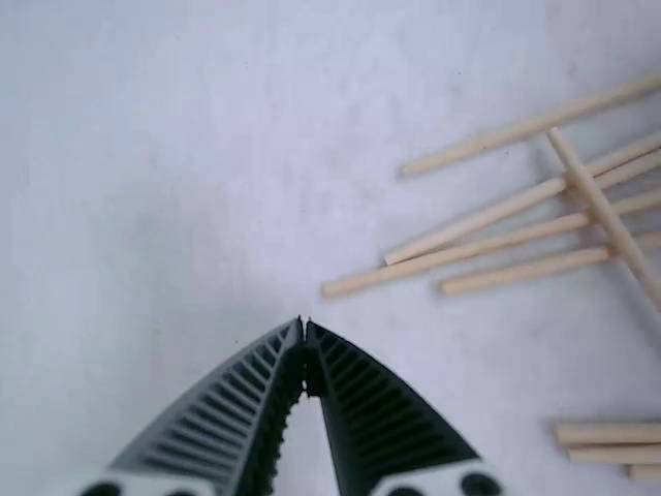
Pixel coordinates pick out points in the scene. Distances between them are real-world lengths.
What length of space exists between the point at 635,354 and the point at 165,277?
174 millimetres

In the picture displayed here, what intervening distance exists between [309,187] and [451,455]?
0.13 meters

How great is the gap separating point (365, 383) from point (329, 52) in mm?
150

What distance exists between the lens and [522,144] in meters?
0.17

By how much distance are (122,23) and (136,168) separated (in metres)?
0.08

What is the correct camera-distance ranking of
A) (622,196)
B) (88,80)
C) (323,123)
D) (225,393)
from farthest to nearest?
(88,80)
(323,123)
(622,196)
(225,393)

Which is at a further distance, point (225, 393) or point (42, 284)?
point (42, 284)

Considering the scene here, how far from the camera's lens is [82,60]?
0.24 metres

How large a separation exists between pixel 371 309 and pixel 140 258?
0.344 feet

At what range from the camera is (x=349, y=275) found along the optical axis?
17.7cm

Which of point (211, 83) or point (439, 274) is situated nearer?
point (439, 274)

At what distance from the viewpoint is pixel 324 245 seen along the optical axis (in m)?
0.18

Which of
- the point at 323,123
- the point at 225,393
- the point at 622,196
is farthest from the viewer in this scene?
the point at 323,123

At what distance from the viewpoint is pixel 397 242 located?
6.86 inches

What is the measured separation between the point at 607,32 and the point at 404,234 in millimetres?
103

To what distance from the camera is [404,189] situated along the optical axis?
0.583ft

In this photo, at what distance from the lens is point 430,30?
0.19 m

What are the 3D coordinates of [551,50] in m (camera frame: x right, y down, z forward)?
(0.081, -0.074, 0.173)

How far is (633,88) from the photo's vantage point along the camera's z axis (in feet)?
0.53

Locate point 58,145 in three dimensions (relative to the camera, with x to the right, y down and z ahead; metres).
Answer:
(-0.136, -0.052, 0.233)

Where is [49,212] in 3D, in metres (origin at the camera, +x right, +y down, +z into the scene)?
(-0.136, -0.018, 0.225)

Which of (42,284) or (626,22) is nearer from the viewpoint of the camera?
(626,22)

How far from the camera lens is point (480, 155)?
172mm
